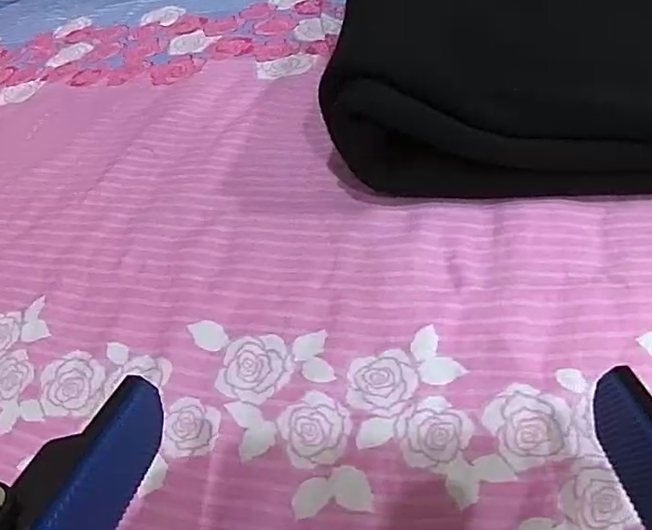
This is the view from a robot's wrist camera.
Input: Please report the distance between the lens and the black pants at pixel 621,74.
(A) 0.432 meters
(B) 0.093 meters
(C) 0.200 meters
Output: C
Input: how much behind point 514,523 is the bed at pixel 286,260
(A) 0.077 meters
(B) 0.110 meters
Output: A
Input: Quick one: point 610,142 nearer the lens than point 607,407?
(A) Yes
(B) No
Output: B
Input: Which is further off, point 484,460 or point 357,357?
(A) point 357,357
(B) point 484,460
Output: A
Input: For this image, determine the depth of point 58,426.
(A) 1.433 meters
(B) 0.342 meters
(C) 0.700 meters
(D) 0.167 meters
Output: D
